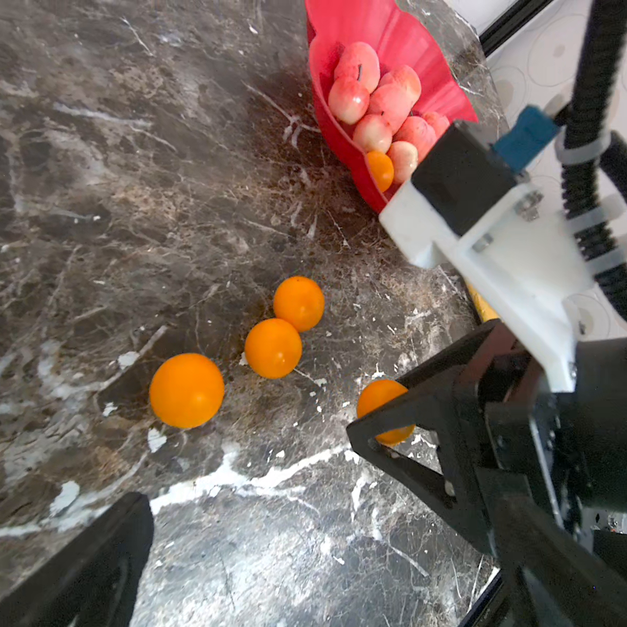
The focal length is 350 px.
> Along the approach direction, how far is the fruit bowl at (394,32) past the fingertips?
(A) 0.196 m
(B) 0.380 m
B
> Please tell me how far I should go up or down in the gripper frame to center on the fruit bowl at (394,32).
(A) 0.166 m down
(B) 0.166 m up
B
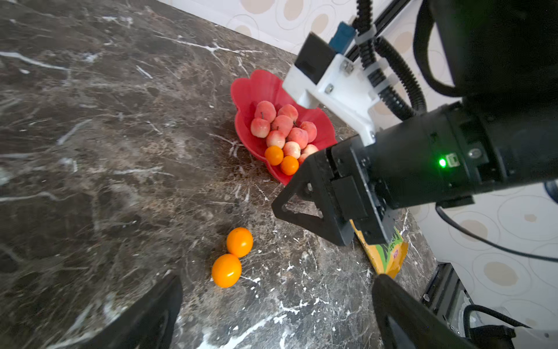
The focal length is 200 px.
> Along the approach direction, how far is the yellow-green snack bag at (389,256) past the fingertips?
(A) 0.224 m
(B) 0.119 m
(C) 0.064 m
A
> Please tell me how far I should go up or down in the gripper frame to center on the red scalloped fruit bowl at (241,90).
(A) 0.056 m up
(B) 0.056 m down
A
